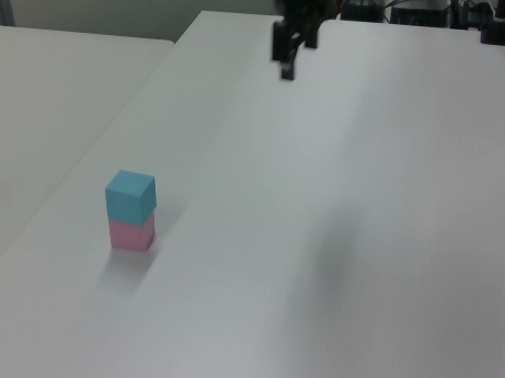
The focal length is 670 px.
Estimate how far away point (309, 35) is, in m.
1.04
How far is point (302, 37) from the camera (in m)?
0.96
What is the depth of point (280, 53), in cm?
96.2
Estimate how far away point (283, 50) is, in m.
0.97
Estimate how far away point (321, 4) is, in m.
1.01
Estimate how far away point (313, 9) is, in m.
0.97
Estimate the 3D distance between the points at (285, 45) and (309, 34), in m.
0.13
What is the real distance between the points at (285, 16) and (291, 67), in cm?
7.7
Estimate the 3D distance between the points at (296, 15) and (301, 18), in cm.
1.7
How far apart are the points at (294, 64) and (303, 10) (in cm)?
7.7
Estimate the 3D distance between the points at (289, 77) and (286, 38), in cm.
7.5
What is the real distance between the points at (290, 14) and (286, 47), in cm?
4.7
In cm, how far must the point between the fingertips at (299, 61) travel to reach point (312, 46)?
4.3
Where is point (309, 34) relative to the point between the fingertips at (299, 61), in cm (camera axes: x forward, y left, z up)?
1.0, -1.7, 4.5
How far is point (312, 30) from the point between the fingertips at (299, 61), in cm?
5.4
